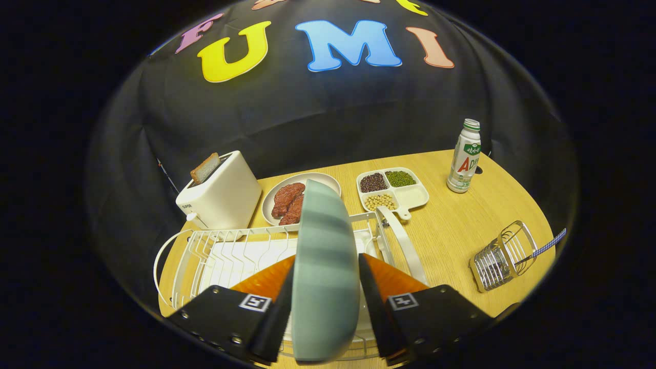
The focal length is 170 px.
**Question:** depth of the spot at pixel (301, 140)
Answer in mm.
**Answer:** 564 mm.

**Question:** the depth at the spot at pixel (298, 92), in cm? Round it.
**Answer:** 46 cm.

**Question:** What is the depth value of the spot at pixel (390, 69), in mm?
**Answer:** 431 mm.

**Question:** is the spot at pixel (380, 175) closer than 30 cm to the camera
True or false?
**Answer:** False.

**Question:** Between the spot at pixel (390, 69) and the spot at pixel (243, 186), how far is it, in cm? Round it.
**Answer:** 66 cm.

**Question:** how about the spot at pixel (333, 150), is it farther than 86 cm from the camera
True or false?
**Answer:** False.

